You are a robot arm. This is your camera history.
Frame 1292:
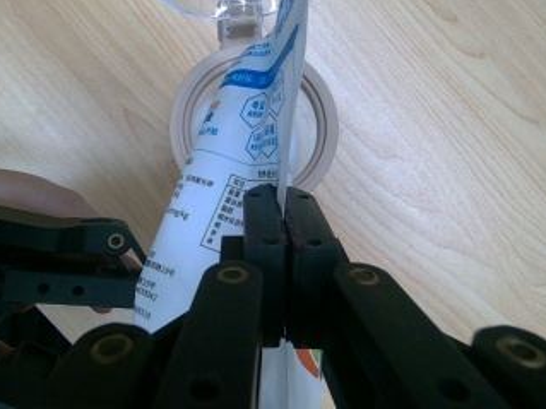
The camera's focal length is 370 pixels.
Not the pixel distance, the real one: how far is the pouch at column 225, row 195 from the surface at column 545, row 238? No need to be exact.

In the real scene, the pouch at column 225, row 195 and the surface at column 545, row 238 are separated by 11 inches, point to point.

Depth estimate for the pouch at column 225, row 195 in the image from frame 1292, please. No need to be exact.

The distance from the camera to the pouch at column 225, row 195 in the image from frame 1292 is 5 inches.

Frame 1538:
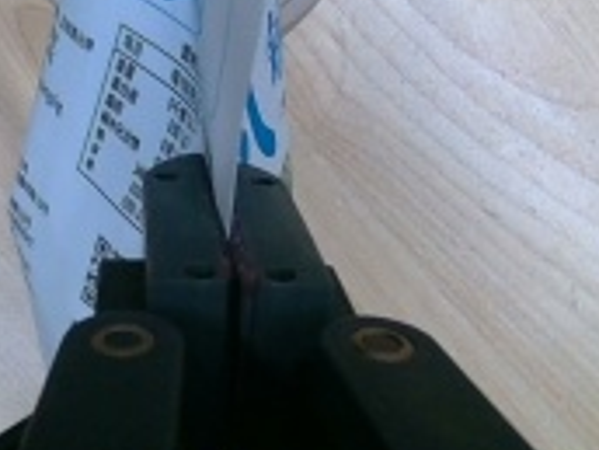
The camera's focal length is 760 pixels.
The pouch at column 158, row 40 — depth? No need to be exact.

The distance from the camera to the pouch at column 158, row 40 comes out to 5 inches.

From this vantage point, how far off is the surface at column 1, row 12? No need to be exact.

From the look of it, the surface at column 1, row 12 is 10 inches from the camera.

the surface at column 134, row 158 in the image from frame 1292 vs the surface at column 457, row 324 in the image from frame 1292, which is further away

Seen from the camera, of the surface at column 134, row 158 in the image from frame 1292 and the surface at column 457, row 324 in the image from frame 1292 the further one is the surface at column 457, row 324 in the image from frame 1292.

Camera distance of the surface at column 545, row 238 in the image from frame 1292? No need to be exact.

The distance between the lens and the surface at column 545, row 238 in the image from frame 1292 is 12 inches.

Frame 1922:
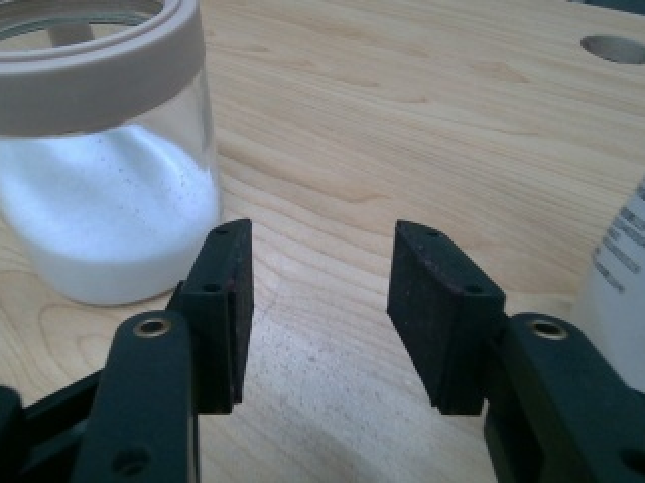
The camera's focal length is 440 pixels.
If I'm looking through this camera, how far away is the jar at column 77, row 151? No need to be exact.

From the viewpoint of this photo, the jar at column 77, row 151 is 4 inches away.

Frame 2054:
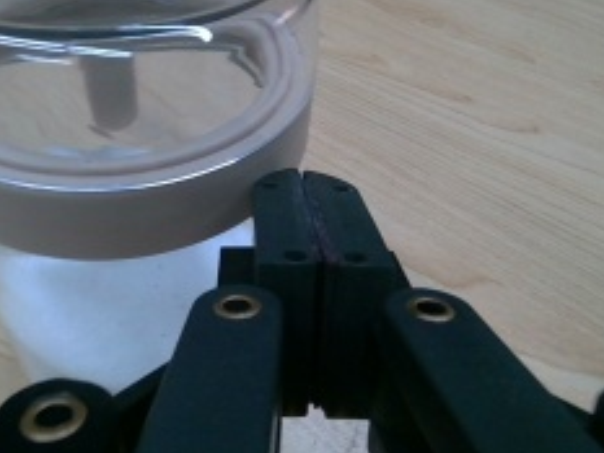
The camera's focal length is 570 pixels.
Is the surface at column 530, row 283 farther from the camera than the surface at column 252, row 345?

yes

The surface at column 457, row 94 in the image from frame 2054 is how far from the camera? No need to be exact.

From the lens, the surface at column 457, row 94 in the image from frame 2054 is about 11 inches away.

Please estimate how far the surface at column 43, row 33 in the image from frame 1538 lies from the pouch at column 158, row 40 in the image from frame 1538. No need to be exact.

The vector from the surface at column 43, row 33 in the image from frame 1538 to the pouch at column 158, row 40 in the image from frame 1538 has a length of 5 inches.

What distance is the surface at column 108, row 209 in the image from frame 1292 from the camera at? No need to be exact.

In camera coordinates, the surface at column 108, row 209 in the image from frame 1292 has a depth of 10 inches.

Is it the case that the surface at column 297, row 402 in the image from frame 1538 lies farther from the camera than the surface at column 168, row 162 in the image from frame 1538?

no

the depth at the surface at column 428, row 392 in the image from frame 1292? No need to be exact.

The z-distance from the camera to the surface at column 428, row 392 in the image from frame 1292 is 2 inches.

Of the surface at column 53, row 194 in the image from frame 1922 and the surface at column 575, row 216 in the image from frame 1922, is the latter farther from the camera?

yes

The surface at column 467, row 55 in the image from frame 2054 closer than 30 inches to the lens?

yes

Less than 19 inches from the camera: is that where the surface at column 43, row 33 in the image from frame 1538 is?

yes

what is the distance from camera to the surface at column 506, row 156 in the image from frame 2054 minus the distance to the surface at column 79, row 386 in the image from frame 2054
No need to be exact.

The distance from the camera to the surface at column 506, row 156 in the image from frame 2054 exceeds that to the surface at column 79, row 386 in the image from frame 2054 by 7 inches.

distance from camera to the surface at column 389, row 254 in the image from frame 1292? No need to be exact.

The z-distance from the camera to the surface at column 389, row 254 in the image from frame 1292 is 11 inches.

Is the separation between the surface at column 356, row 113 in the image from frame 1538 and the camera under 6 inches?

no

